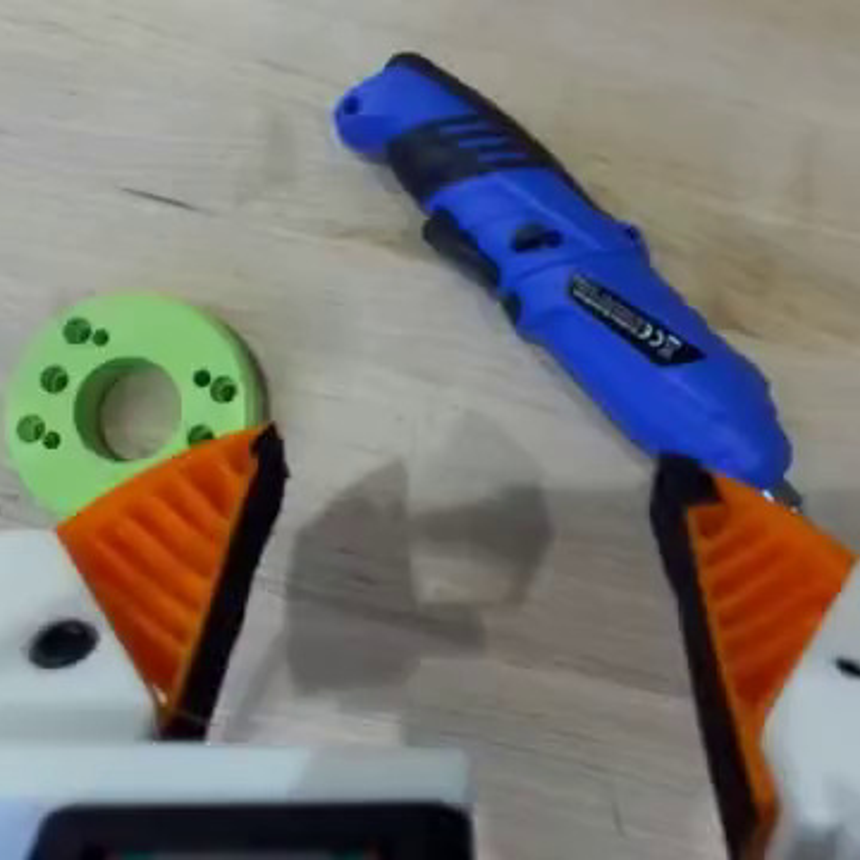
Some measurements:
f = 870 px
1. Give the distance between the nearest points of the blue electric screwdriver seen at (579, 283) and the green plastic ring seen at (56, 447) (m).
Roughly 0.075 meters.
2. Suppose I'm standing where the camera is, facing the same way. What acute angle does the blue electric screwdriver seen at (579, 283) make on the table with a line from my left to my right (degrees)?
Roughly 46°.
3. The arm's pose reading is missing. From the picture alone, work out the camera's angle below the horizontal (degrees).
Roughly 82°.
